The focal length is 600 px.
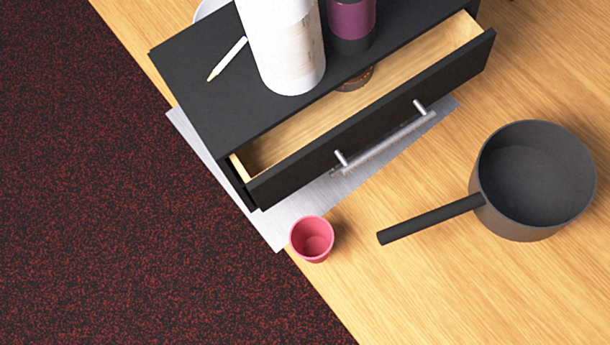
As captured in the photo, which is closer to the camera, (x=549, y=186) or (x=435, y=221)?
(x=435, y=221)

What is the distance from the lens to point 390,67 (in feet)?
3.007

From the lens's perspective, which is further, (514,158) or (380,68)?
(514,158)

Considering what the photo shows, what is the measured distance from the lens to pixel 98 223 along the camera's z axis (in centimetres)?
197.2

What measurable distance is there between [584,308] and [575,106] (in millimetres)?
334

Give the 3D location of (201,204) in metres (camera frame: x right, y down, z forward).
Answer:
(-0.337, 0.104, 1.958)

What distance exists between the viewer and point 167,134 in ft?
6.747

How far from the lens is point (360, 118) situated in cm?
78.2

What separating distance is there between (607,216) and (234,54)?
2.041ft

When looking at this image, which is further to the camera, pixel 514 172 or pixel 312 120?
pixel 514 172

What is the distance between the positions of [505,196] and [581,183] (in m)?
0.113

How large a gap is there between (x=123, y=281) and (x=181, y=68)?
1249 mm

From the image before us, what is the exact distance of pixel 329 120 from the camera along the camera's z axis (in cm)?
89.7

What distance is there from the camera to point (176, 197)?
1.975 m

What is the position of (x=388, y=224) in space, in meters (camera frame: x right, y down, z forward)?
(0.134, 0.084, 0.971)

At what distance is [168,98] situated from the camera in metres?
1.090

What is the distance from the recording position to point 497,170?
97.8 centimetres
